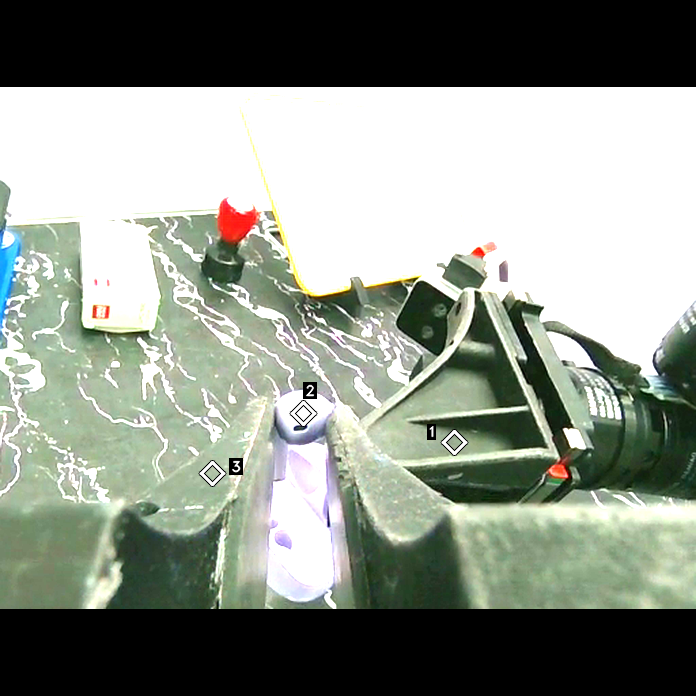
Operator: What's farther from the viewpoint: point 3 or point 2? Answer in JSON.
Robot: {"estimate": "point 2"}
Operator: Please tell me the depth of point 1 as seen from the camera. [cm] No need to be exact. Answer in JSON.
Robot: {"estimate_cm": 21}
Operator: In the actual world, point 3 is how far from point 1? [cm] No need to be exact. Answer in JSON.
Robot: {"estimate_cm": 14}
